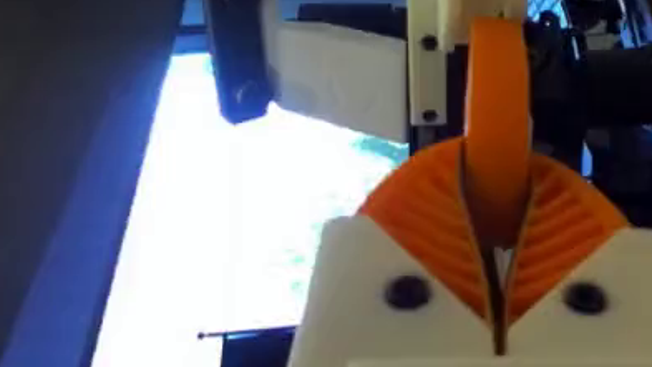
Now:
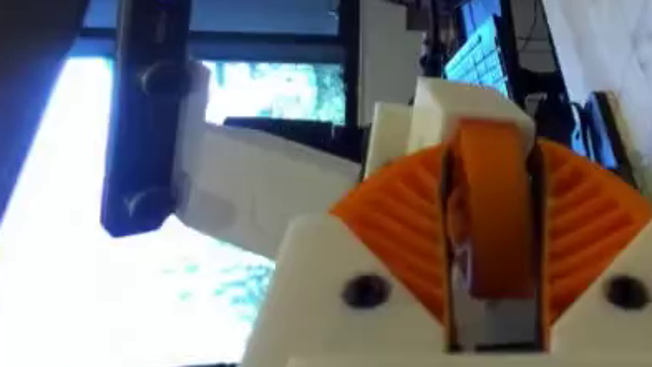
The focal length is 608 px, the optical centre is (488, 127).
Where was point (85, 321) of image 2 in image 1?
[210, 288]
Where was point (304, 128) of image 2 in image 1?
[362, 10]
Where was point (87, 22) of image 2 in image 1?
[184, 20]
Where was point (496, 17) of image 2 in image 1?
out of view
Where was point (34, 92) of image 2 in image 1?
[146, 87]
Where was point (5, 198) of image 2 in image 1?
[133, 183]
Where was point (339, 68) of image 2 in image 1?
hidden
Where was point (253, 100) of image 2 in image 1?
hidden
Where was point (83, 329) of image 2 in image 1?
[209, 295]
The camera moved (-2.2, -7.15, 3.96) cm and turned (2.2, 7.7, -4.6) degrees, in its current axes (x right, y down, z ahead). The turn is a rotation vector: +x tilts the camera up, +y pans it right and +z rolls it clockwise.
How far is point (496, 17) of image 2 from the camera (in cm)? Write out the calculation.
Same point in image 1: out of view, so can't triangulate
Estimated depth ~ 76.3 cm
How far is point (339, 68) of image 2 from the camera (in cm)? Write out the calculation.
Same point in image 1: hidden, so can't triangulate
Estimated depth ~ 314.3 cm
